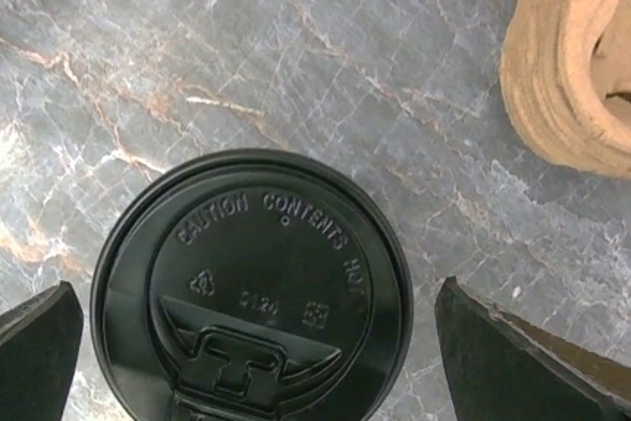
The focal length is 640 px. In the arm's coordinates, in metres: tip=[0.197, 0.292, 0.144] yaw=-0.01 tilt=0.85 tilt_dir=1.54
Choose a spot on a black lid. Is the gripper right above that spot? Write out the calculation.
Black lid: at (251, 298)
Going straight down, the gripper lands at: (255, 287)
Offset right in the image ≈ -0.001 m
Offset up in the image ≈ -0.003 m
Image right, in the arm's axes = (cos(yaw), sin(yaw)) = (cos(-0.01), sin(-0.01)) = (1.000, -0.010)
Image up, in the arm's axes = (-sin(yaw), cos(yaw)) = (0.010, 1.000)
Move = offset right * image right + offset up * image up = -0.001 * (1.000, -0.010) + (-0.003) * (0.010, 1.000) = (-0.001, -0.003) m
New position = tip + move = (0.197, 0.292) + (-0.001, -0.003) = (0.196, 0.289) m
Distance to move = sqrt((-0.001)^2 + (-0.003)^2) = 0.003 m
Lined up (within 0.02 m)? 0.003 < 0.02, so yes
